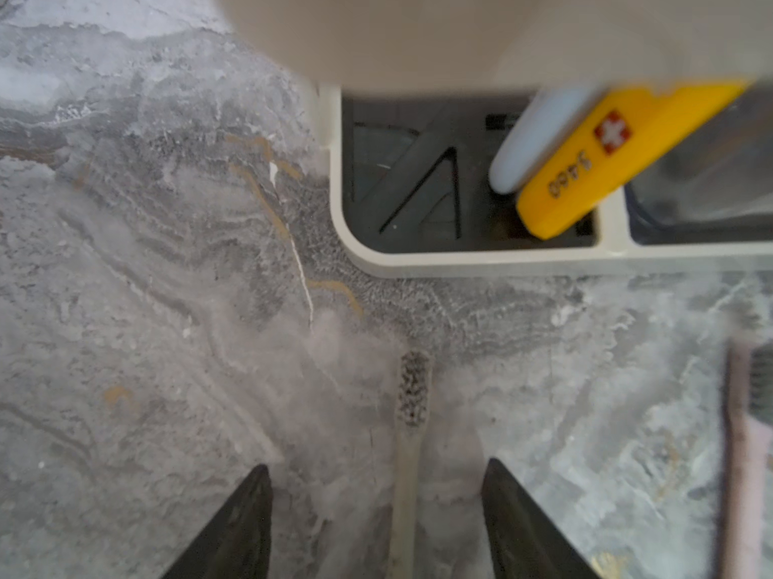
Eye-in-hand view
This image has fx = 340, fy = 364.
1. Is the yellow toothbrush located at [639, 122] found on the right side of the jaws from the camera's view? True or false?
true
